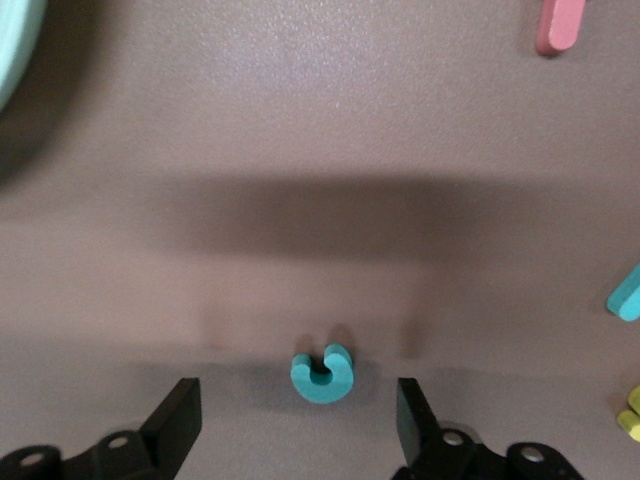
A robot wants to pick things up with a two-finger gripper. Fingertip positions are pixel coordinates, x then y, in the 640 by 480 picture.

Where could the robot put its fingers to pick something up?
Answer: [[264, 369], [378, 373]]

